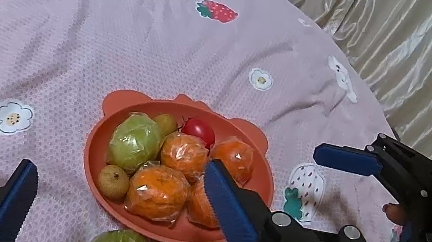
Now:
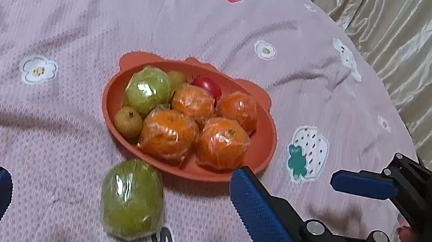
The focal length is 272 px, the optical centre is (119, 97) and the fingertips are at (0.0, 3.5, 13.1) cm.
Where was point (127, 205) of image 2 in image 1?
out of view
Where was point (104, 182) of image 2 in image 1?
out of view
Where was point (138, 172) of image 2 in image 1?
out of view
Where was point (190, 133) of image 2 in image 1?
[182, 196]
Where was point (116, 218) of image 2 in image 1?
out of view
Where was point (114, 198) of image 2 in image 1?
out of view
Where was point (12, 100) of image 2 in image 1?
out of view
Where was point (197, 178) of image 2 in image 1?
out of view
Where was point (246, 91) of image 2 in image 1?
[242, 134]
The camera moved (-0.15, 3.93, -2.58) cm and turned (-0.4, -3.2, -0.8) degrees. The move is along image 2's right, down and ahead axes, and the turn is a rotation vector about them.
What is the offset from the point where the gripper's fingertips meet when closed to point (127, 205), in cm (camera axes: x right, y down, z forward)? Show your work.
Same point in image 1: out of view, so can't triangulate
Depth by eye ≈ 15.9 cm
Right of the camera ≈ 0.5 cm
Down from the camera ≈ 6.7 cm
Offset = (right, down, depth) − fingertips = (0.5, 6.7, 15.9) − (0.0, 3.5, 13.1) = (0.5, 3.2, 2.8) cm
If I closed now, would that point be between the fingertips? no
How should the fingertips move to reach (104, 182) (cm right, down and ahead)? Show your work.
Same point in image 1: out of view, so can't triangulate
Depth by eye ≈ 17.5 cm
Right of the camera ≈ -1.0 cm
Down from the camera ≈ 5.7 cm
Offset = (right, down, depth) − fingertips = (-1.0, 5.7, 17.5) − (0.0, 3.5, 13.1) = (-1.0, 2.2, 4.4) cm
If I closed now, would that point be between the fingertips? no
